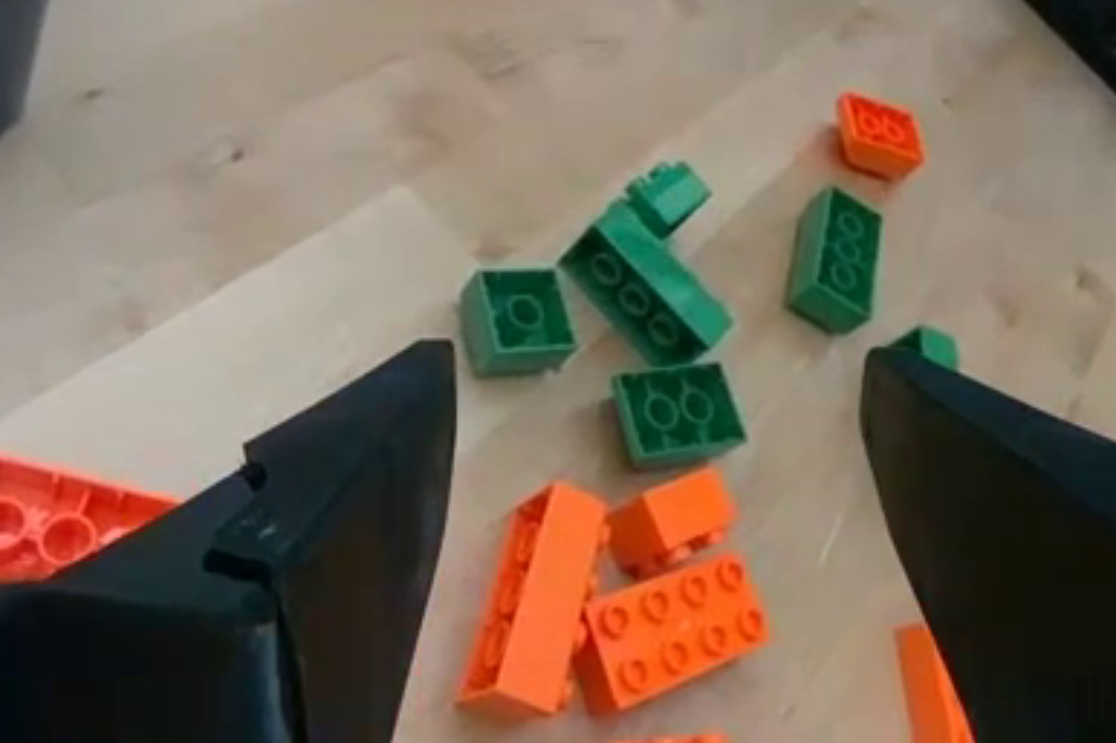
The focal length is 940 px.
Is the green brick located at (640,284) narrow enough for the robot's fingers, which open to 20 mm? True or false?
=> False
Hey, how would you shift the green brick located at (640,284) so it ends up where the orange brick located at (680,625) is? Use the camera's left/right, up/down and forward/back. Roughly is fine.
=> 9 mm right / 107 mm down / 59 mm back
